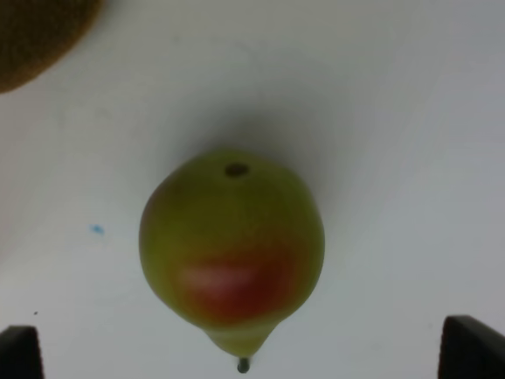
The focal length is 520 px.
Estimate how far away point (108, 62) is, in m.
0.223
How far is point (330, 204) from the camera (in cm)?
23.3
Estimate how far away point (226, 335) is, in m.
0.190
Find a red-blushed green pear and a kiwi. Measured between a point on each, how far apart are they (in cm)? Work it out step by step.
Red-blushed green pear: at (231, 249), depth: about 16.8 cm
Kiwi: at (7, 39), depth: about 17.4 cm
Difference in the image plane: about 10.0 cm
Depth difference = 17.4 - 16.8 = 0.6 cm
Straight-line distance = sqrt(difference in the image plane^2 + depth difference^2) = sqrt(10.0^2 + 0.6^2) = 10.0 cm
